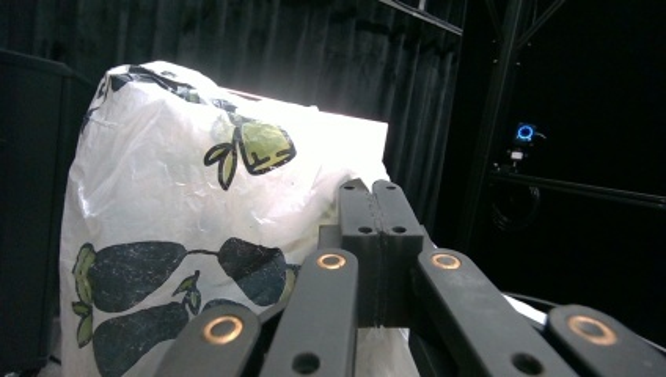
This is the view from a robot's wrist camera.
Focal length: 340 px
### What's the range from the camera to the bag near (195, 212)?
0.116 m

### Tell me: the spot at (448, 176) or the spot at (413, 285), which is nearer the camera?
The spot at (413, 285)

### What's the camera depth reading for the spot at (616, 223)?
1.131 m

### What's the distance from my viewpoint to the spot at (277, 256)?
0.115 m

### So is the spot at (237, 128) further from the camera than 0.2 m, would you say? True or false?
False

